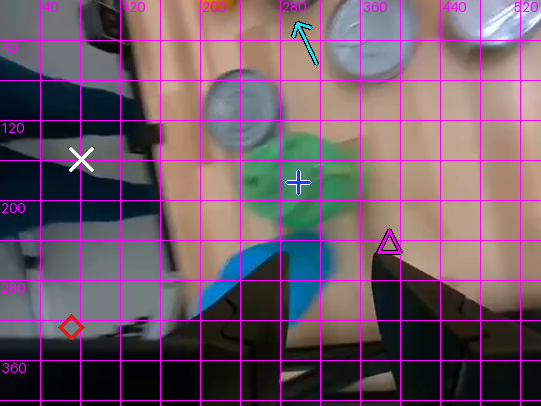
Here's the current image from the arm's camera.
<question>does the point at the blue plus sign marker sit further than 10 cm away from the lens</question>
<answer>Yes.</answer>
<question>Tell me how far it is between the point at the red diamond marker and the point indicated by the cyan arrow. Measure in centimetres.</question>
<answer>169.3</answer>
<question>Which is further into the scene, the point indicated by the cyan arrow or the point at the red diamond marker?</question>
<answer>point at the red diamond marker</answer>
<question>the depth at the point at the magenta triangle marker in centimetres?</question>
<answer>37.6</answer>
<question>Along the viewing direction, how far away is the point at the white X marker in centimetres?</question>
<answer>153.1</answer>
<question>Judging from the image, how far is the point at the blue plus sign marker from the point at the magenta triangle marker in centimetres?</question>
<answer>15.9</answer>
